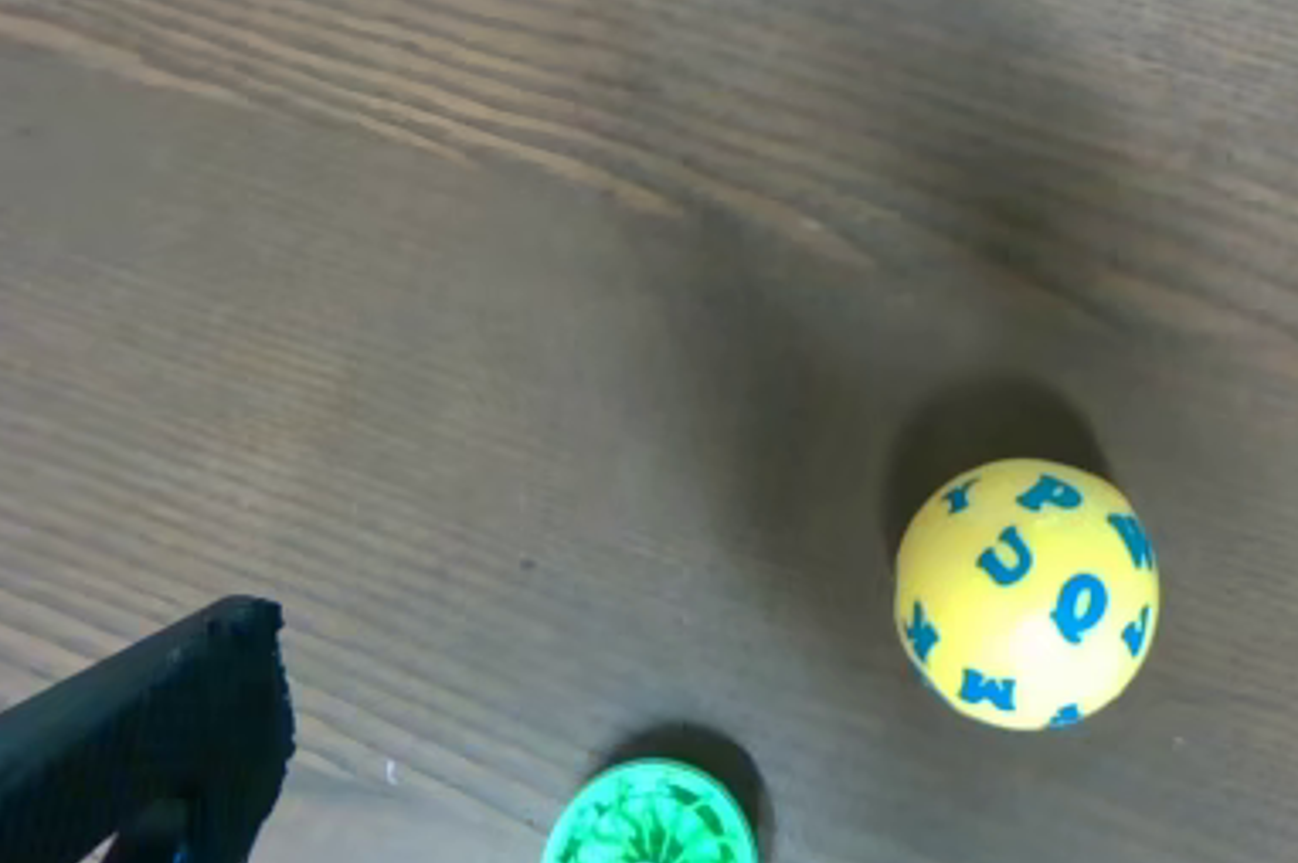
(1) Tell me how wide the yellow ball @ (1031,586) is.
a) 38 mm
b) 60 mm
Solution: b
